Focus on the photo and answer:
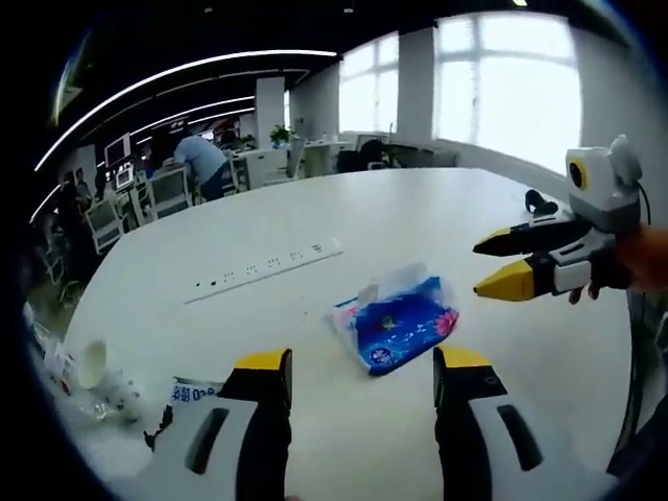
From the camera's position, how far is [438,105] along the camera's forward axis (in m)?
2.051

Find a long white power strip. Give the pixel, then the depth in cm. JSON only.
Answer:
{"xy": [266, 271], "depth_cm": 34.1}

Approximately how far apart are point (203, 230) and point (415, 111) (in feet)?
9.276

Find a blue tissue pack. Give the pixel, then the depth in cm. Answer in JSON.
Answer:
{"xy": [396, 325], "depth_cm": 24.0}

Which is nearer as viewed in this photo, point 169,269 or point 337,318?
point 337,318

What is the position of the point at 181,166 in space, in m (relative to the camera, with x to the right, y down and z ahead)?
(-1.729, -0.896, 1.524)

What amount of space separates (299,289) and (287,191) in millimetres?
531

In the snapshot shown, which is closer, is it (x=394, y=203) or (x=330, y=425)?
(x=330, y=425)

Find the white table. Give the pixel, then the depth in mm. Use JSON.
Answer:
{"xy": [419, 209], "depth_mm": 583}

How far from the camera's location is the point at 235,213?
0.575 meters

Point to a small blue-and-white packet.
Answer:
[196,398]

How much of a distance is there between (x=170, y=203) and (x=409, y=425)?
8.273 feet

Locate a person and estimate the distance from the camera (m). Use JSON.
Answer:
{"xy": [204, 162], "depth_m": 1.716}

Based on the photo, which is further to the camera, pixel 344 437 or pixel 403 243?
pixel 403 243

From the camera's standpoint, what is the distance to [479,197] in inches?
28.89

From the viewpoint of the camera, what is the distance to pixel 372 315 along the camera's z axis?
21.9cm

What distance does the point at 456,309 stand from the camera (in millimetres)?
274

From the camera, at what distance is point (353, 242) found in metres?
0.421

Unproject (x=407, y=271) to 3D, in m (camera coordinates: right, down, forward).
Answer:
(0.063, 0.018, 0.267)

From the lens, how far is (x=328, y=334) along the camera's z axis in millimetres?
244

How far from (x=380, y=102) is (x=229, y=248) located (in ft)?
11.356

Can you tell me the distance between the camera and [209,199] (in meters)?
2.012
